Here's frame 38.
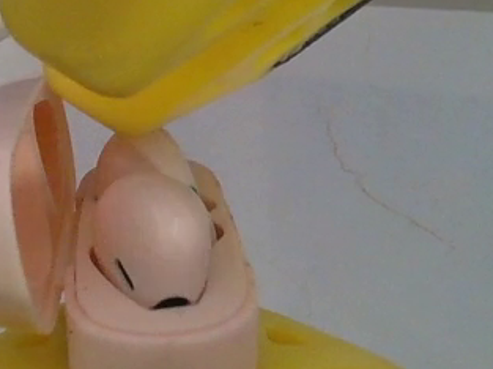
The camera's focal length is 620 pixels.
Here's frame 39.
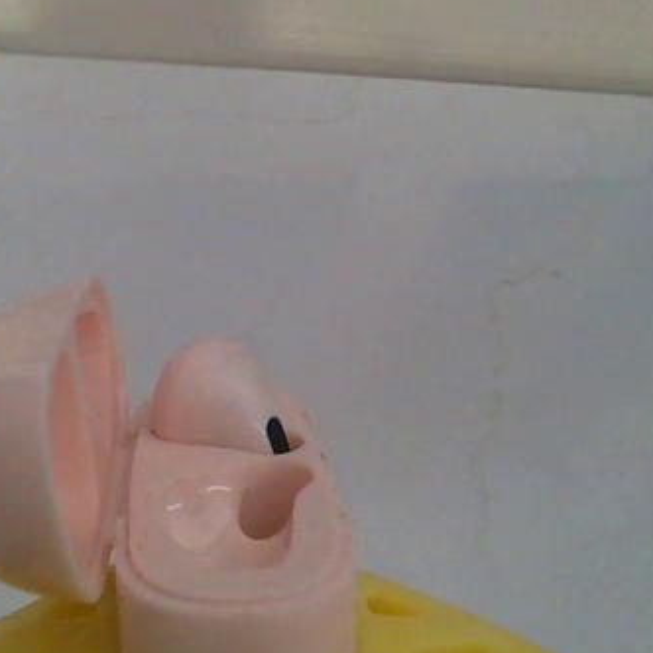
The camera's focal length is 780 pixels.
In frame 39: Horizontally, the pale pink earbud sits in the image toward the left.
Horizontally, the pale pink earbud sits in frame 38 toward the left.
